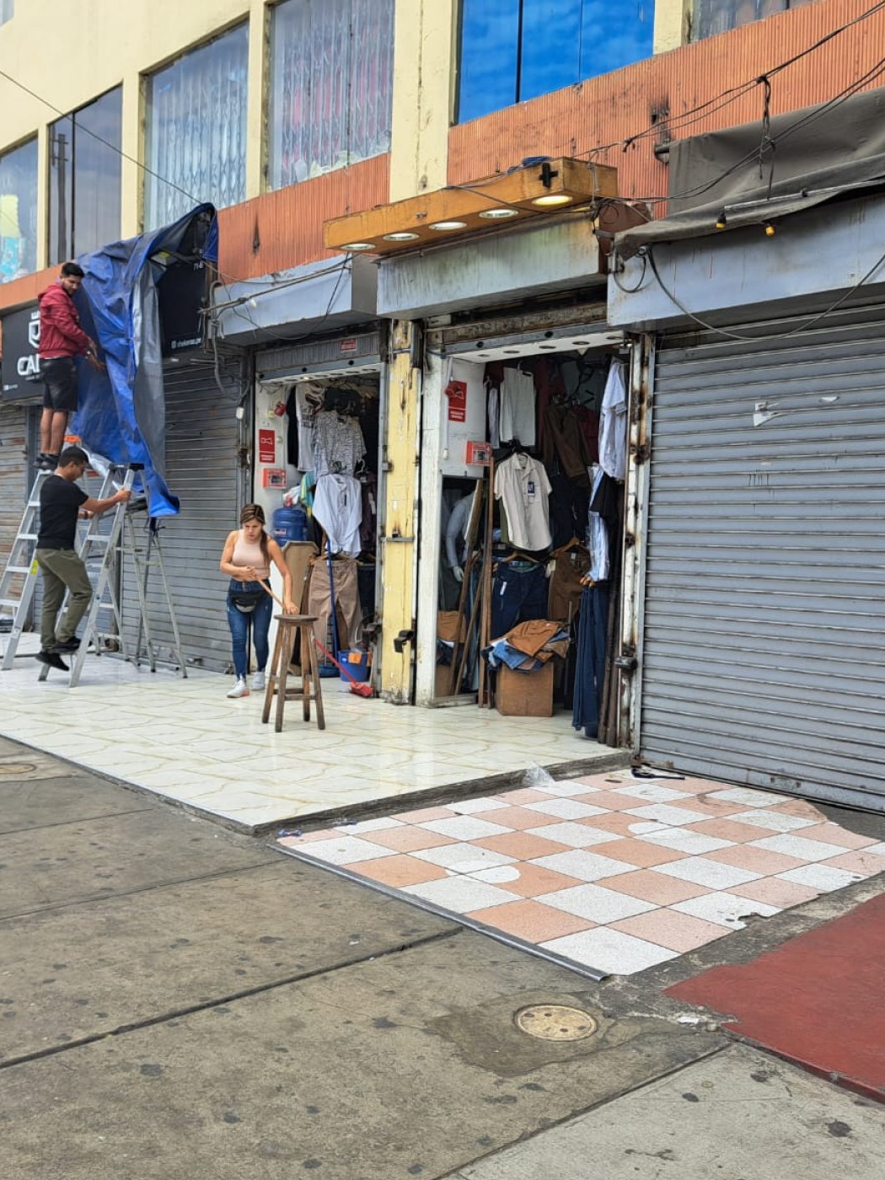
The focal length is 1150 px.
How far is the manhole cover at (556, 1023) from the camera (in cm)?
380.7
